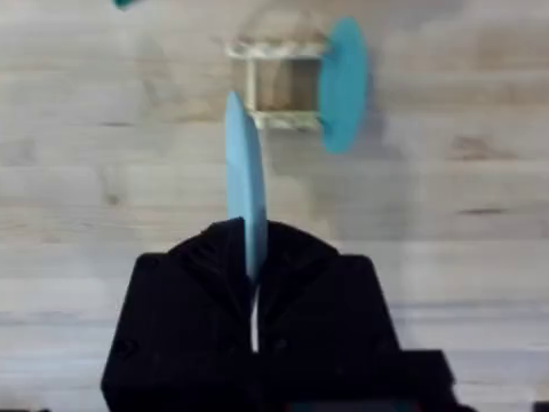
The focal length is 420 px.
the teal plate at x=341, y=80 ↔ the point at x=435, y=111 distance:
13.6 cm
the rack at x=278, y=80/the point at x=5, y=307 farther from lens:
The point at x=5, y=307
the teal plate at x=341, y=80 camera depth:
35.2 cm
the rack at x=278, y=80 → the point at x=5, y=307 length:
42.4 cm
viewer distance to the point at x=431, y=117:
43.7 cm
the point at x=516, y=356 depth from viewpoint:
53.1 cm
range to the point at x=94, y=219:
46.2 cm
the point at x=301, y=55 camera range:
40.0 cm
